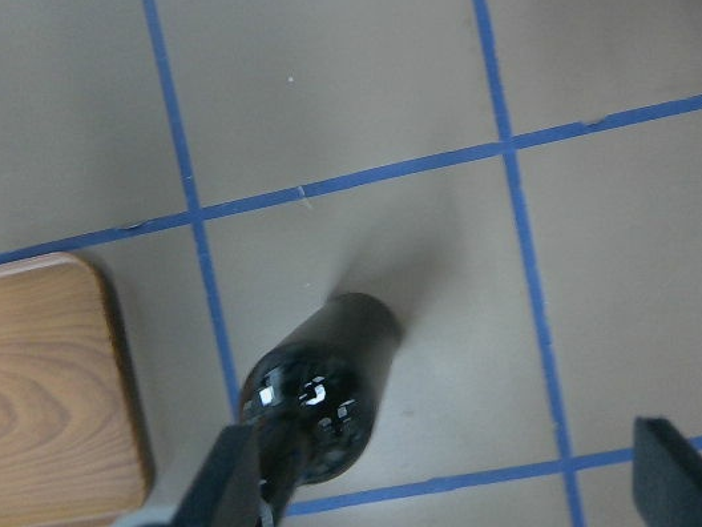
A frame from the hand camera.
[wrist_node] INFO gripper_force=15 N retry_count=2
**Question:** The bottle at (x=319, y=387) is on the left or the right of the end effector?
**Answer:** Left

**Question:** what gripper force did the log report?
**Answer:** 15 N

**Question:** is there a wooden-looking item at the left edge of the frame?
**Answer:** Yes, a brown wood-look piece with rounded corners is partly in view on the left.

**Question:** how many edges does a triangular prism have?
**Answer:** A triangular prism has nine edges.

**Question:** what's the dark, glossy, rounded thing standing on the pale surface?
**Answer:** a dark bottle

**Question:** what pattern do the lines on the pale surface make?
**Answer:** Blue lines cross each other to form a grid.

